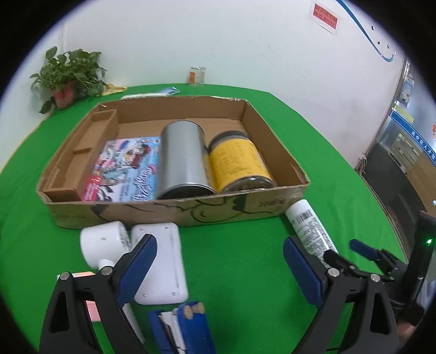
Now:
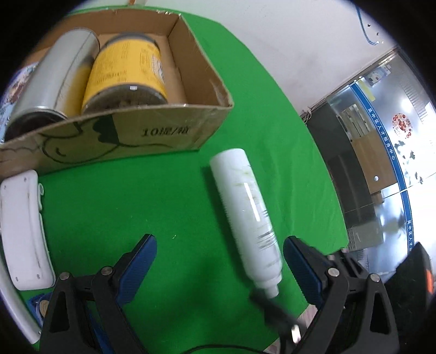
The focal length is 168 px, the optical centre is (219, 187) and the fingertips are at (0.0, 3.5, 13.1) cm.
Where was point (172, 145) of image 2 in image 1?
[273, 212]
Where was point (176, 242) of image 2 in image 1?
[279, 275]
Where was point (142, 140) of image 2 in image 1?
[257, 209]
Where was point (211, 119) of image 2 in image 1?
[297, 193]
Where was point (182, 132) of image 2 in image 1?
[281, 203]
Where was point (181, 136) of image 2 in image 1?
[280, 205]
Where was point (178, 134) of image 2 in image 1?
[278, 204]
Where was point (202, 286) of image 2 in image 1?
[295, 305]
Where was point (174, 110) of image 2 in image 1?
[279, 190]
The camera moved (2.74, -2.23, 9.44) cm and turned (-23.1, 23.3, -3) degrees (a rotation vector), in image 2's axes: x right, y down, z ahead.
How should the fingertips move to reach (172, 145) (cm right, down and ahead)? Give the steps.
In image 1: (273, 212)
Lens distortion: too large to triangulate
Estimated depth: about 16.4 cm
Right of the camera: about -4.8 cm
Down from the camera: about -4.3 cm
From the fingertips = (right, down, depth) - fingertips = (-4.8, -4.3, 16.4) - (0.0, 3.5, 13.1) = (-4.8, -7.8, 3.3) cm
Between the fingers? no
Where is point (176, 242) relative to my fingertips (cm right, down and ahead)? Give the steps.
In image 1: (279, 275)
Lens distortion: too large to triangulate
Estimated depth: about 15.6 cm
Right of the camera: about -4.2 cm
Down from the camera: about 5.4 cm
From the fingertips = (right, down, depth) - fingertips = (-4.2, 5.4, 15.6) - (0.0, 3.5, 13.1) = (-4.2, 1.9, 2.5) cm
Between the fingers? no
